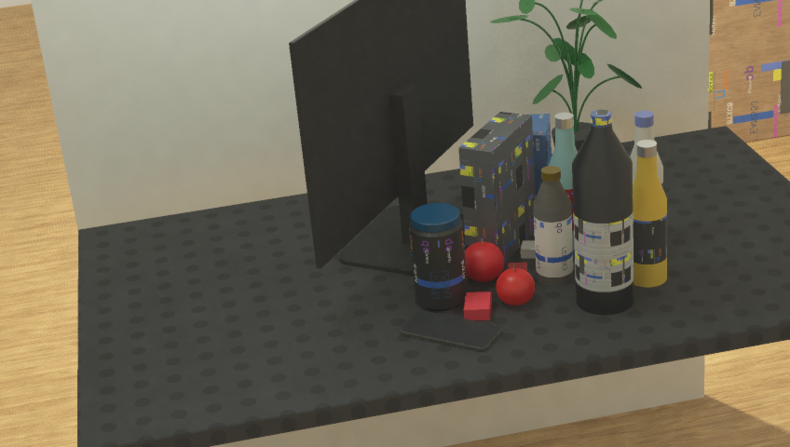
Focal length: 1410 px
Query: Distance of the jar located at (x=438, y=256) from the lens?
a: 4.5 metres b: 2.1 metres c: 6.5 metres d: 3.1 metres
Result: b
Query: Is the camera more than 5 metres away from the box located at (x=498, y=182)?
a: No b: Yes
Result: a
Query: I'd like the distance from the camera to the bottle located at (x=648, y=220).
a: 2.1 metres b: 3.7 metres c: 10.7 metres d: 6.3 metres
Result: a
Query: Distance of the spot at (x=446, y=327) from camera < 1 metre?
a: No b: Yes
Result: a
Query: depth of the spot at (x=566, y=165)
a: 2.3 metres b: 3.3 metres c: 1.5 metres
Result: a
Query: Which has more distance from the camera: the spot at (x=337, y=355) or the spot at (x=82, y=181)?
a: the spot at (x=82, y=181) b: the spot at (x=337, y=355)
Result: a
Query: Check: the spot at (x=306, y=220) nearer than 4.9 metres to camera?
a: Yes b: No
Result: a
